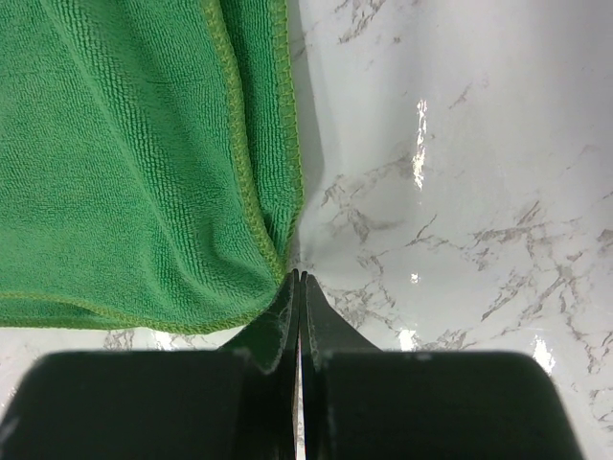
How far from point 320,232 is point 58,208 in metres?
0.113

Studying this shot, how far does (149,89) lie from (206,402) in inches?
4.84

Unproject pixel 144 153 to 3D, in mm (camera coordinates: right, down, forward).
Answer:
(-56, -27, 130)

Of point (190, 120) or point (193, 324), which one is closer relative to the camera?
point (190, 120)

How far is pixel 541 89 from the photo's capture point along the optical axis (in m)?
0.118

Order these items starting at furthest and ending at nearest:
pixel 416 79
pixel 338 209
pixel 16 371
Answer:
pixel 16 371 → pixel 338 209 → pixel 416 79

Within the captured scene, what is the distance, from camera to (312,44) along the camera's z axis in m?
0.123

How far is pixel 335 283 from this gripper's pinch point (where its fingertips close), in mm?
19

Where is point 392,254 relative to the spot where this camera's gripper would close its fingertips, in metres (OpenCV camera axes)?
(0.037, -0.011, 0.002)

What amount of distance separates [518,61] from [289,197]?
0.086 metres

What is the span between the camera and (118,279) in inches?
6.61

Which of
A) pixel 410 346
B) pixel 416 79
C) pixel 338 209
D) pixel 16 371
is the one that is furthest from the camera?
pixel 16 371

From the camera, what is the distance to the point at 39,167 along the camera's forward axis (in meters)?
0.153

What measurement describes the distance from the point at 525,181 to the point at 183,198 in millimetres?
122

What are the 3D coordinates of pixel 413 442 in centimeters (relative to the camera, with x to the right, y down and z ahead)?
(0.9, 1.7, 3.0)

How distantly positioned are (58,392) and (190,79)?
11.9cm

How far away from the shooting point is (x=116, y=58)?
0.121 meters

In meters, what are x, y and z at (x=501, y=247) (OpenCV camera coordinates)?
(0.075, 0.006, 0.142)

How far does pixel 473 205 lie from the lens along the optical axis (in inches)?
5.38

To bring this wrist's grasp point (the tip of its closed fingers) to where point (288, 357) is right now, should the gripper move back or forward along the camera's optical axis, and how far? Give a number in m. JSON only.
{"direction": "back", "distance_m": 0.076}

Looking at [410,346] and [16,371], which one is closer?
[410,346]

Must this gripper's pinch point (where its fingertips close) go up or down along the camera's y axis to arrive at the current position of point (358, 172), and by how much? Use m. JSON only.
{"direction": "up", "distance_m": 0.043}

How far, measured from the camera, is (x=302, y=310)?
0.106 m

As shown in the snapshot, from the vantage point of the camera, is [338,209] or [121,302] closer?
[338,209]

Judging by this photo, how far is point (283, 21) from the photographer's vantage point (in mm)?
118

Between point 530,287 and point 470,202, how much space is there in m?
0.044

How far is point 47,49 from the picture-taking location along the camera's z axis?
0.133 metres
